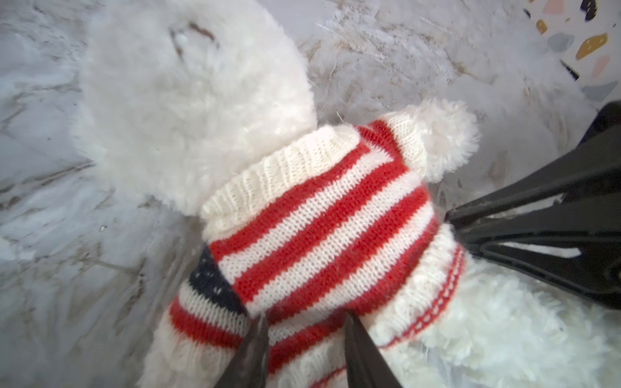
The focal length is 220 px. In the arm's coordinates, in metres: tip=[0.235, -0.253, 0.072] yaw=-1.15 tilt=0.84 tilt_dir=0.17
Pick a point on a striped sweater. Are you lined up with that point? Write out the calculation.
Striped sweater: at (319, 228)
Spot straight below the gripper: (304, 330)
Offset right in the image ≈ 0.000 m
Offset up in the image ≈ 0.037 m
Image right, in the arm's axes = (cos(yaw), sin(yaw)) = (cos(-1.15), sin(-1.15)) = (0.408, -0.913)
Image up, in the arm's axes = (-sin(yaw), cos(yaw)) = (0.913, 0.408)
Move = offset right × image right + offset up × image up = 0.000 × (0.408, -0.913) + 0.037 × (0.913, 0.408) = (0.034, 0.015) m
New position = tip + move = (0.235, -0.253) + (0.034, 0.015) = (0.269, -0.238) m
Length of the move = √(0.034² + 0.015²) = 0.037 m
Lined up (within 0.02 m)? 0.037 ≥ 0.02, so no
